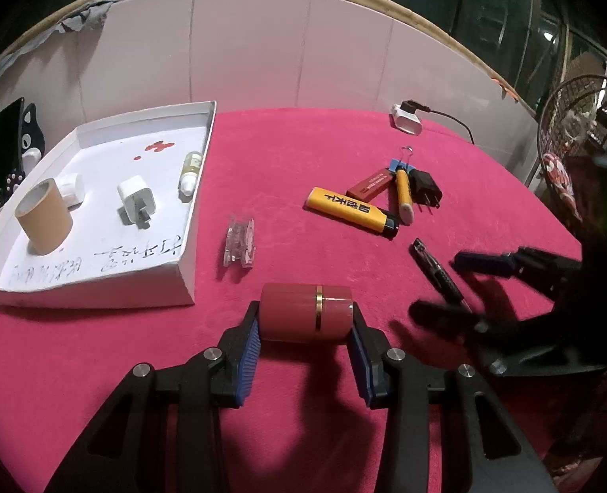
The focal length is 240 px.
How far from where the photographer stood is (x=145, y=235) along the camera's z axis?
15.9 cm

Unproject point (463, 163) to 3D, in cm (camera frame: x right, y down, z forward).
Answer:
(29.7, -15.6, 36.4)

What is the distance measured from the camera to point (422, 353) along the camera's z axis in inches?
5.05

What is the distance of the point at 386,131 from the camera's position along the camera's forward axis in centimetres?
39.0

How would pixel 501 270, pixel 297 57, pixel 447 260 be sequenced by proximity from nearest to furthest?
pixel 501 270 < pixel 447 260 < pixel 297 57

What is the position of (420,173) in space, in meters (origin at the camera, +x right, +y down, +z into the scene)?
(0.135, -0.085, 0.248)

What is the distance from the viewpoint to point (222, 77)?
31.7cm

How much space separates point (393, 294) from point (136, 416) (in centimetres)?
15.8

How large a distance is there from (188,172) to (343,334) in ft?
0.596

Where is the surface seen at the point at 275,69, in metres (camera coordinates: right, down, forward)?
(-0.047, -0.310, 0.342)

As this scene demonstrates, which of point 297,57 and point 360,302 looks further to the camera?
point 297,57

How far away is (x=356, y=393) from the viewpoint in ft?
0.358

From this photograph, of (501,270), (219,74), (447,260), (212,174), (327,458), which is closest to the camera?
(327,458)

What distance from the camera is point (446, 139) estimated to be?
0.451m

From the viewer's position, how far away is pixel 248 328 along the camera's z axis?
9.3 cm

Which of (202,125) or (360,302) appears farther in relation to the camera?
(202,125)

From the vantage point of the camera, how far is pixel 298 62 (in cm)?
34.7

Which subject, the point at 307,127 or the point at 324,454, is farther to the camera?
the point at 307,127

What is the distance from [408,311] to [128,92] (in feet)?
1.530

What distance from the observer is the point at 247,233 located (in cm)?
14.9

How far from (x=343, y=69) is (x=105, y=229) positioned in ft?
1.555

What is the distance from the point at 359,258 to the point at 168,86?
15.25 inches

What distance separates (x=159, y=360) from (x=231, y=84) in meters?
0.409
